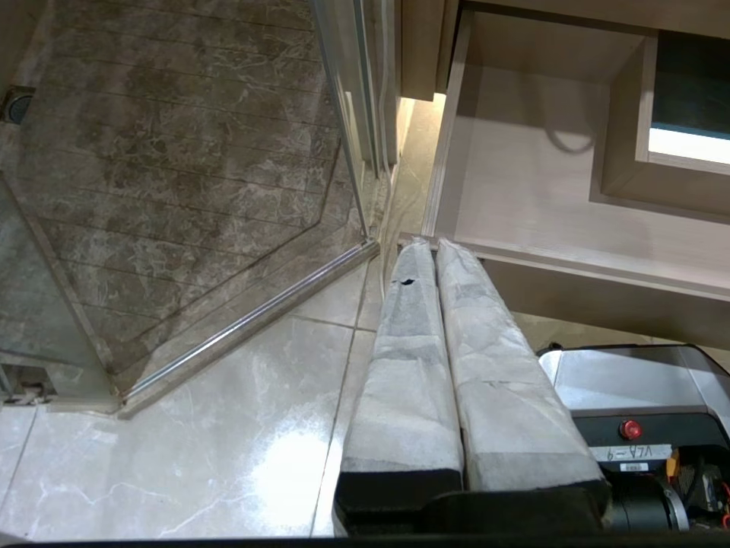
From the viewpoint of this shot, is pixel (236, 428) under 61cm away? no
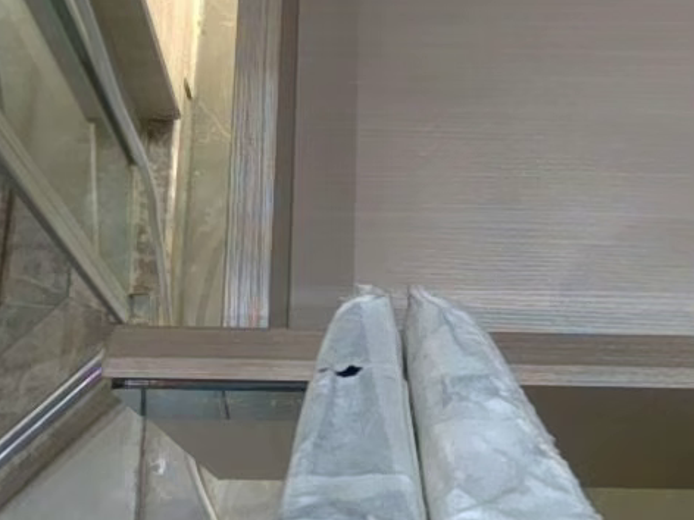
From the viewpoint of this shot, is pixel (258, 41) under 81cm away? yes
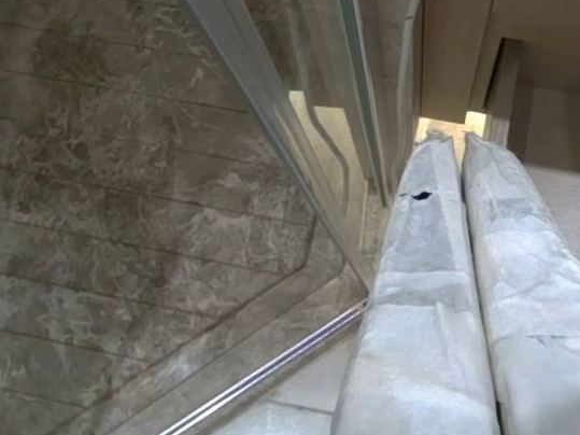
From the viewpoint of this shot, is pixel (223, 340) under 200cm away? yes
